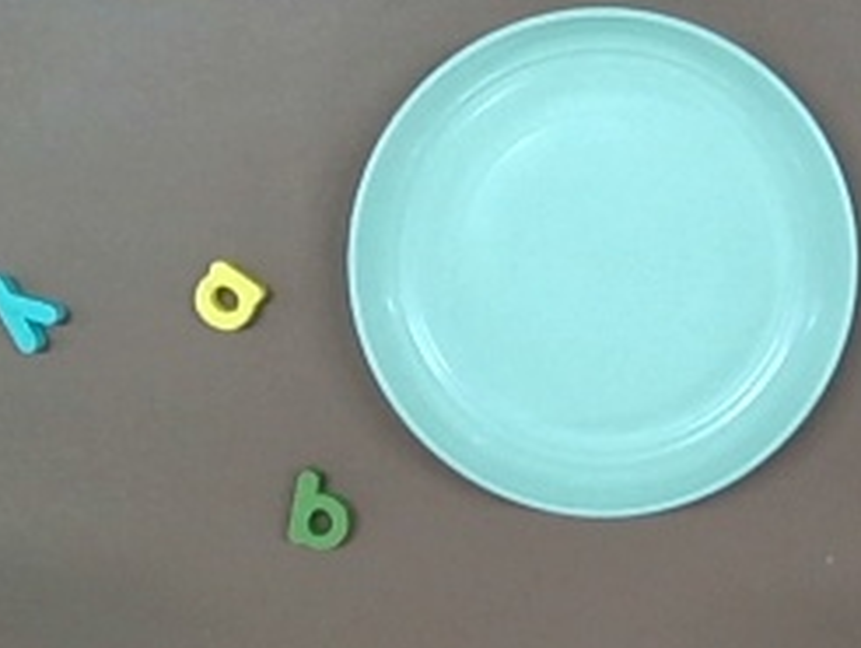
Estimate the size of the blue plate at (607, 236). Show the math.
Physical size: about 20.0 cm
Opposite edges: (603, 8), (603, 516)
Size in the image = 516 - 8 = 508 px
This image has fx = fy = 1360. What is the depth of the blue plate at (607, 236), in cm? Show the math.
Distance from the camera = focal length * physical size / size in the image = 1360 * 20.0 / 508 = 53.5 cm
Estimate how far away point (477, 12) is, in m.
0.54
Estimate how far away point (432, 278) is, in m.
0.55
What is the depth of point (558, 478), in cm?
55.3
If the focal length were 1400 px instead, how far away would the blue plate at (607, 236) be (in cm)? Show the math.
Distance from the camera = focal length * physical size / size in the image = 1400 * 20.0 / 508 = 55.1 cm
